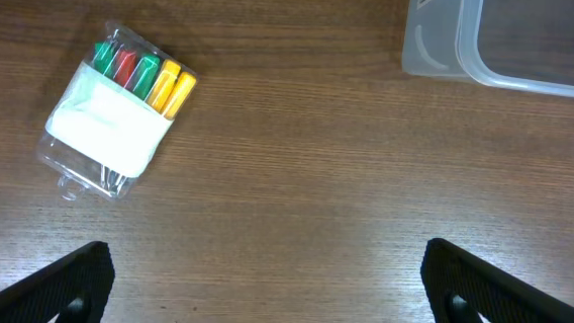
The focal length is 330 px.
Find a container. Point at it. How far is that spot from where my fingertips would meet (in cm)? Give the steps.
Where the fingertips would meet: at (266, 258), depth ≈ 9.5 cm
Container: at (130, 86), depth ≈ 22.0 cm
Ahead = object depth − fingertip depth = 22.0 − 9.5 = 12.5 cm
Right of the fingertips ≈ -9.3 cm
Down from the fingertips ≈ -7.1 cm
Straight-line distance = √(ahead² + right² + down²) = √(12.5² + (-9.3)² + (-7.1)²) = 17.1 cm
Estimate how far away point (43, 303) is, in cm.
6.8
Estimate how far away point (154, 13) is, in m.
0.237
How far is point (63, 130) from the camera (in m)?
0.216
